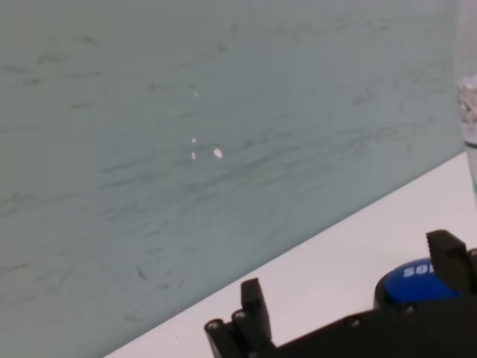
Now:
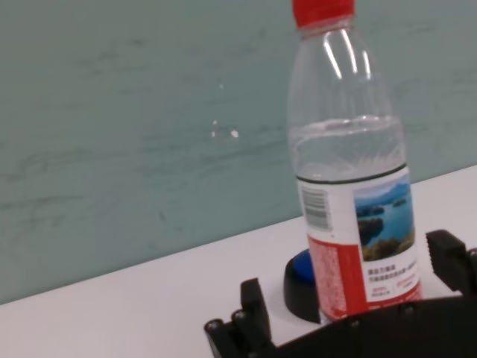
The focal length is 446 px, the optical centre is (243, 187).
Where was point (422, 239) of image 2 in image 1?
[470, 240]
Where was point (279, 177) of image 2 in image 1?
[271, 201]
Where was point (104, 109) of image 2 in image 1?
[51, 133]
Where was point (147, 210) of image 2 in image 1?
[124, 268]
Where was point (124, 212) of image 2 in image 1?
[93, 276]
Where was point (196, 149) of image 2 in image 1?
[176, 176]
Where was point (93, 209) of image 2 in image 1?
[47, 279]
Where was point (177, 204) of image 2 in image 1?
[161, 253]
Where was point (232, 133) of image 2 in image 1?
[215, 152]
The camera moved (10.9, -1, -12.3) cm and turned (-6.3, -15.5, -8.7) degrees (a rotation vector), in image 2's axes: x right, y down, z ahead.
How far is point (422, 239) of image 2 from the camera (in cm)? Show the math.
Match in image 1: (470, 240)
Lens distortion: small
Corrected for the turn = (470, 240) rotated by (6.3, 15.5, 8.7) degrees = (636, 247)
Disparity in x = 636 - 422 = 214 px
Pixels from centre = 636 - 243 = 393 px
Depth = (focal length * move right - pixels from centre * move ahead) / disparity = (446 * 10.9 - 393 * (-12.3)) / 214 = (4861.4 - (-4833.9)) / 214 = 9695.3 / 214 = 45.3 cm
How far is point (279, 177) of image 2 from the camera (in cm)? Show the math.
Match in image 1: (271, 201)
Lens distortion: small
Corrected for the turn = (271, 201) rotated by (6.3, 15.5, 8.7) degrees = (398, 165)
Disparity in x = 398 - 279 = 119 px
Pixels from centre = 398 - 243 = 155 px
Depth = (focal length * move right - pixels from centre * move ahead) / disparity = (446 * 10.9 - 155 * (-12.3)) / 119 = (4861.4 - (-1906.5)) / 119 = 6767.9 / 119 = 56.9 cm
